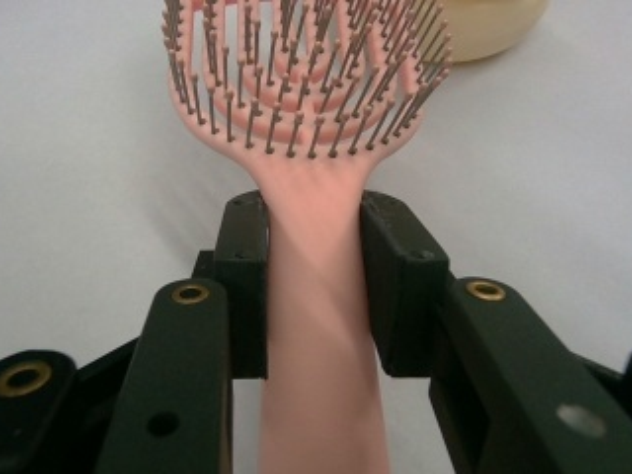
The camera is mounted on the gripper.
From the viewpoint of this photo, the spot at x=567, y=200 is 17 centimetres away.
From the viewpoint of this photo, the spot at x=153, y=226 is 16 centimetres away.
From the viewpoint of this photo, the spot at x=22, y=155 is 17 centimetres away.
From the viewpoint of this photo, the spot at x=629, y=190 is 18 centimetres away.
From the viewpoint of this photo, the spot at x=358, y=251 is 10 centimetres away.
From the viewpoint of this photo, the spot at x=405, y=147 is 18 centimetres away.
